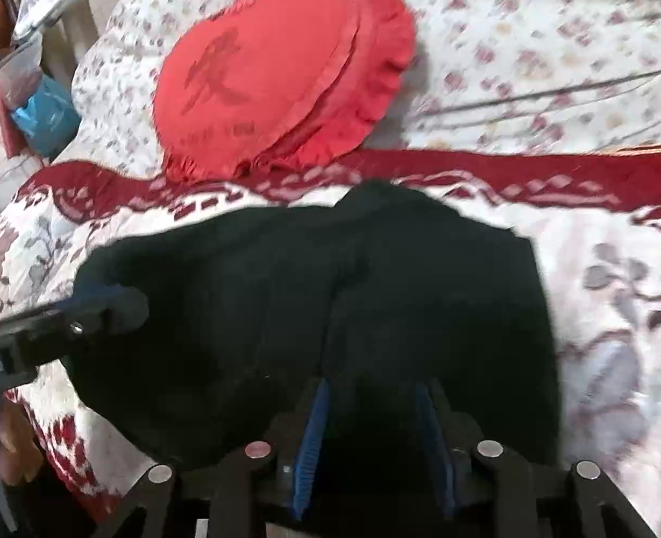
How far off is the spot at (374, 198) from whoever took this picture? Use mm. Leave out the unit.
223
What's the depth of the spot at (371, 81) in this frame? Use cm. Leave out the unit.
35.4
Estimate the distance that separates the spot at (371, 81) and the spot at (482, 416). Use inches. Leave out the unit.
14.7
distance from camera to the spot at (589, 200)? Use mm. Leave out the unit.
237
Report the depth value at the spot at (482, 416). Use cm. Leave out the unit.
12.7
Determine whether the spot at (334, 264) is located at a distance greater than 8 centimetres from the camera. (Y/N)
Y.
